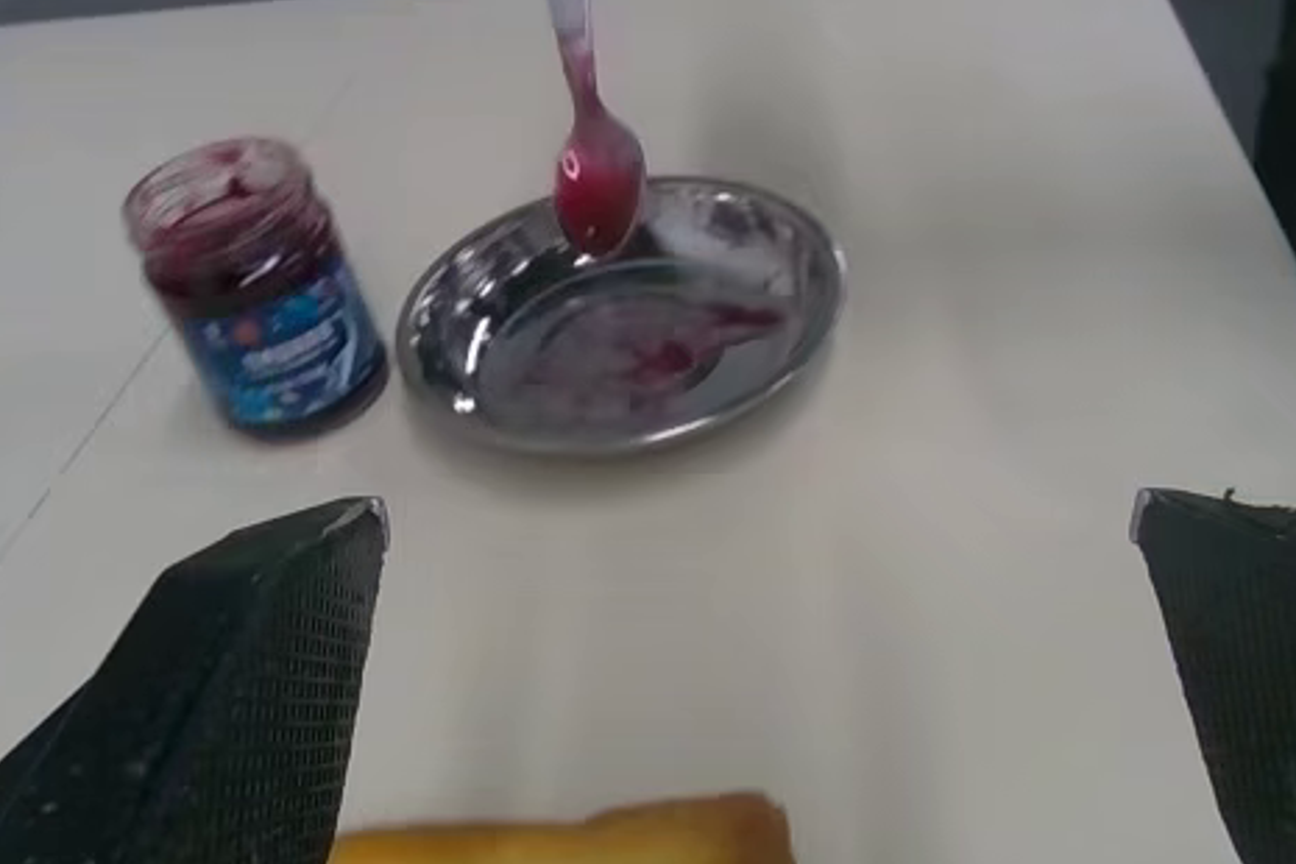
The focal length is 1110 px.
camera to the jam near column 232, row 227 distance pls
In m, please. 0.297 m
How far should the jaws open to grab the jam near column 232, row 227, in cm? 5.0 cm
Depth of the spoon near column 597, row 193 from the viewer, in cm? 33.0 cm
